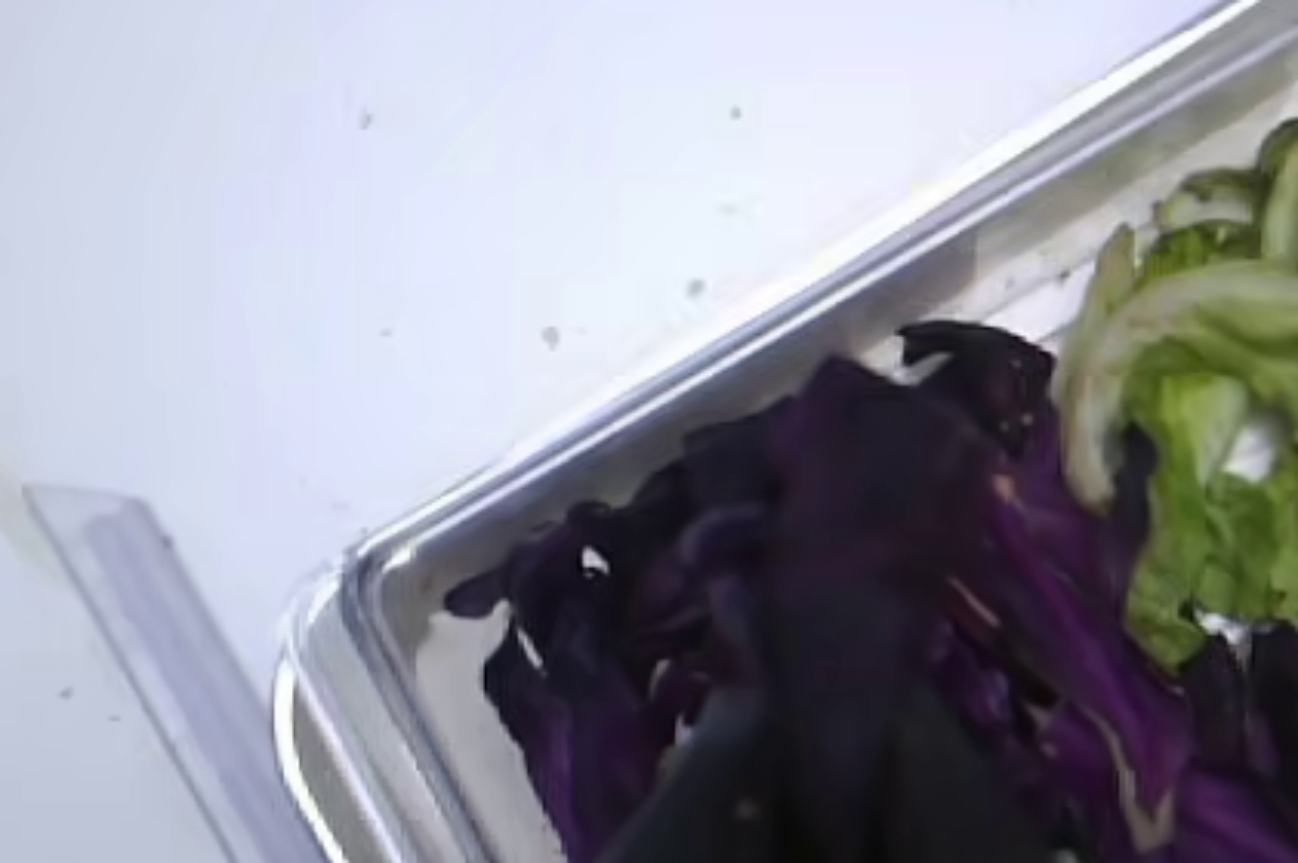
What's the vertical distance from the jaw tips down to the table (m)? 0.126
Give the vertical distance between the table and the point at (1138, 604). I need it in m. 0.019
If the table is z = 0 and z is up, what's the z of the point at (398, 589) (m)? 0.032
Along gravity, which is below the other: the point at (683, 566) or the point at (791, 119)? point at (791, 119)
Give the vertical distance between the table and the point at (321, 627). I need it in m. 0.026
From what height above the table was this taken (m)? 0.250
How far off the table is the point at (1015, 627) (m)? 0.026
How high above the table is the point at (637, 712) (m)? 0.028
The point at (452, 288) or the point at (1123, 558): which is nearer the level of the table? point at (452, 288)
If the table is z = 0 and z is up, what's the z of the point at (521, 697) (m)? 0.029
